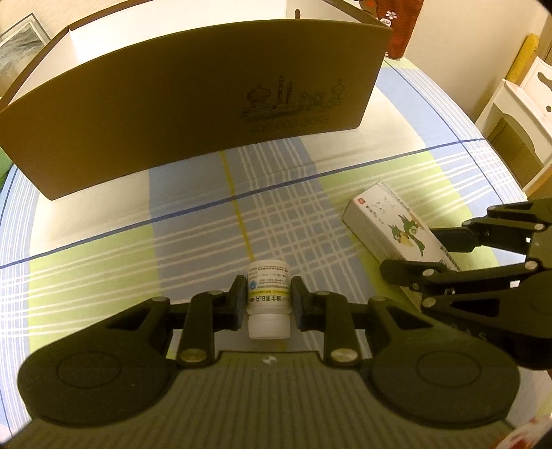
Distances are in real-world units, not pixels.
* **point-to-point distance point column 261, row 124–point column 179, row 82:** 8.4 centimeters
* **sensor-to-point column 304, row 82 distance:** 18.3 centimeters
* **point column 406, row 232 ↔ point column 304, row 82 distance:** 13.8 centimeters
